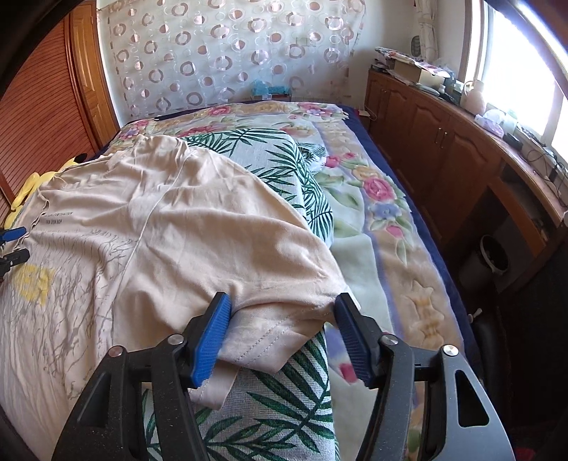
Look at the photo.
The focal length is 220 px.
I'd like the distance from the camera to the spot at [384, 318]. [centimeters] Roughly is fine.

Roughly 36 centimeters.

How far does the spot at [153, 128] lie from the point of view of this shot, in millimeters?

That's 1010 millimeters.

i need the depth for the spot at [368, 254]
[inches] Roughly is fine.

Looks like 17 inches.

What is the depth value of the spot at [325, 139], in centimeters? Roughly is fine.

Looks like 78 centimeters.

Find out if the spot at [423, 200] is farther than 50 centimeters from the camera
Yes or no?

Yes

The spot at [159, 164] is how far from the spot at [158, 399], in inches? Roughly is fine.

Approximately 10 inches.

